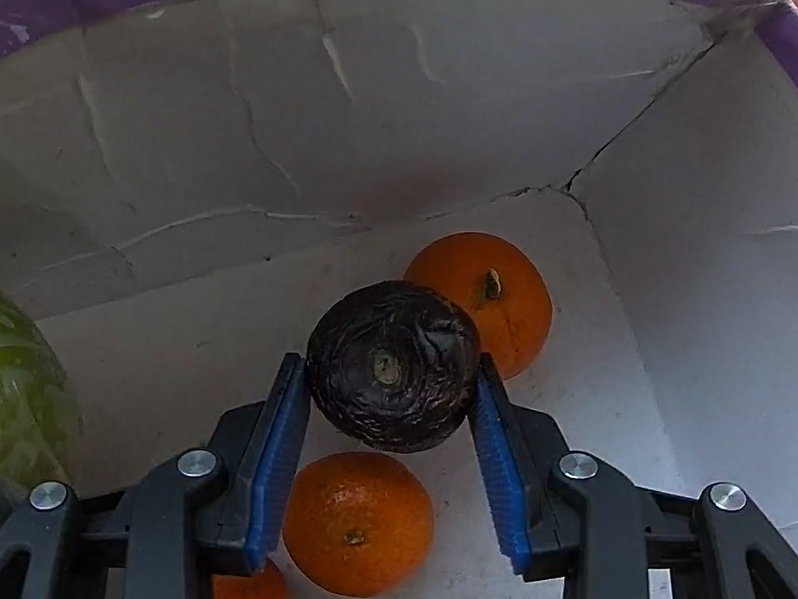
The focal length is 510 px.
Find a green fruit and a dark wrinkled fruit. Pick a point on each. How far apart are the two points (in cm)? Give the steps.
Green fruit: pixel (3, 420), depth ≈ 7.3 cm
Dark wrinkled fruit: pixel (395, 354), depth ≈ 11.1 cm
Gap across the image ≈ 7.7 cm
Depth gap = 11.1 − 7.3 = 3.8 cm
Distance = √(gap across the image² + depth gap²) = √(7.7² + 3.8²) = 8.6 cm
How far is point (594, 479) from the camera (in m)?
0.073
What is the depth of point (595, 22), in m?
0.093
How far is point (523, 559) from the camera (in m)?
0.064
